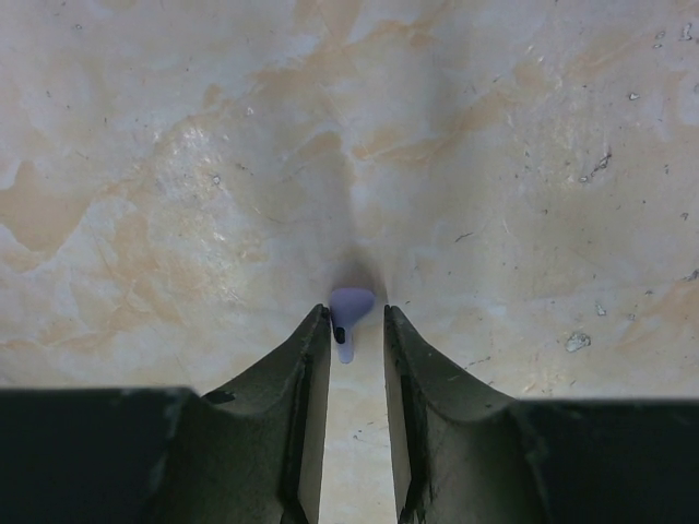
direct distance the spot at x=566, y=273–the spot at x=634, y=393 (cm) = 6.2
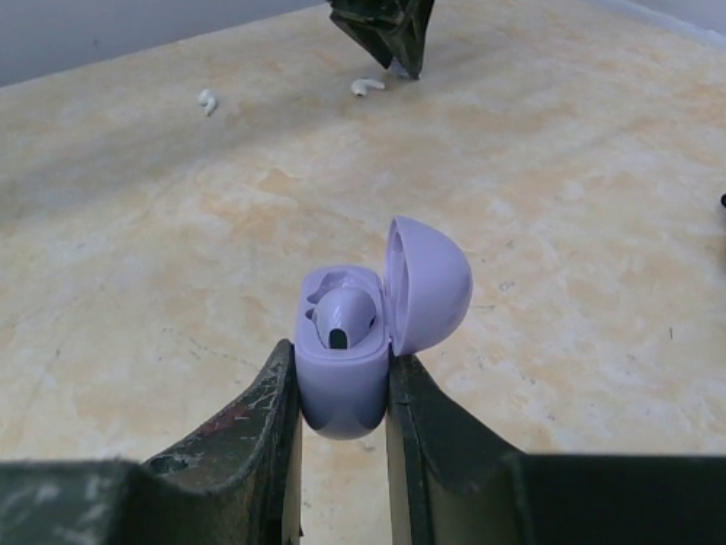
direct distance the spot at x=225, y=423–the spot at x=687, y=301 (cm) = 30.5
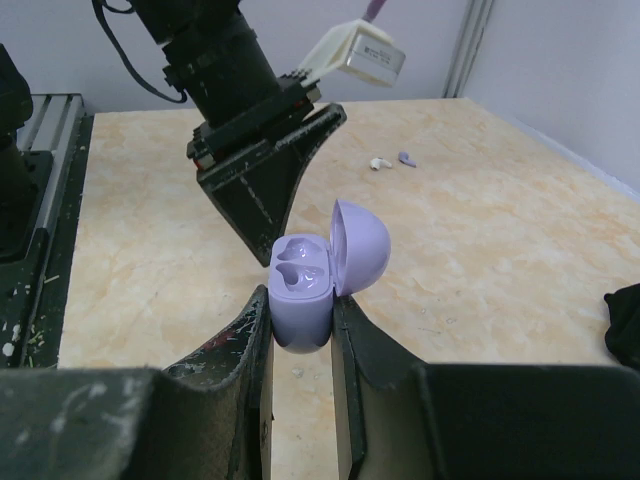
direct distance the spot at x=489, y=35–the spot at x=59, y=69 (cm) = 77.4
